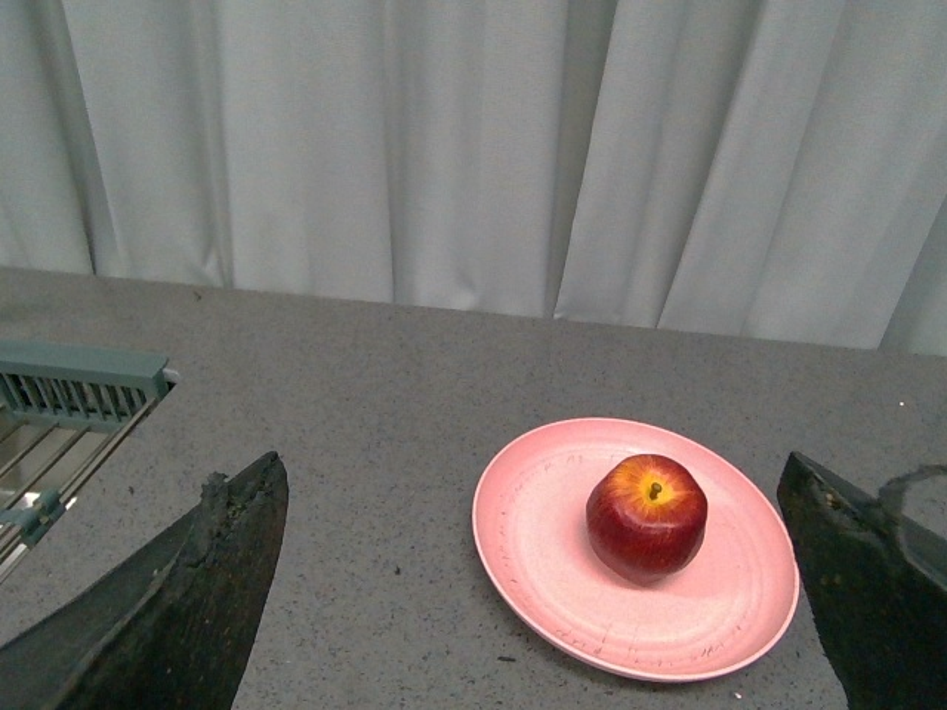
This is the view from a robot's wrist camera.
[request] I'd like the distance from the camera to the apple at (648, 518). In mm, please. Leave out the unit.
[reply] 374
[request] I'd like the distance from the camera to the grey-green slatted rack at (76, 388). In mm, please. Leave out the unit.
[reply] 621
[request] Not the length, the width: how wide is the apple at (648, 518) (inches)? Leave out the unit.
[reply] 3.2
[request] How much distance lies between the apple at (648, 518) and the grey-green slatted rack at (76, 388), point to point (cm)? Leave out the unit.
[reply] 59.1
